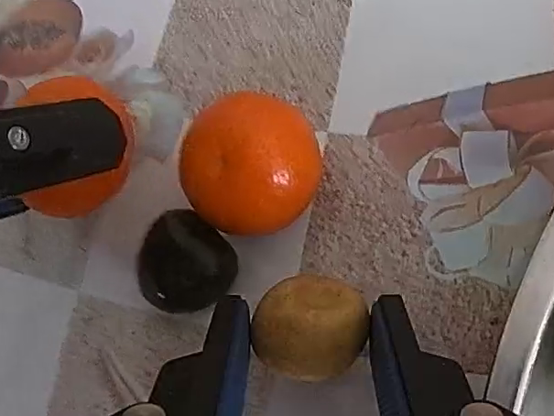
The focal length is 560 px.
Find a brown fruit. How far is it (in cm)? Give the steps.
Position in the image: (309, 326)
Edge pixels: (297, 380), (321, 275)
Apparent span = sqrt((321 - 297)**2 + (380 - 275)**2) = 108 px
Real span ~ 2.5 cm
Distance = focal length * real span / apparent span = 560 * 2.5 / 108 = 13.0 cm
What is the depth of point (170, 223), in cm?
14.1
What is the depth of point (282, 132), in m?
0.134
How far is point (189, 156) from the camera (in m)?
0.138
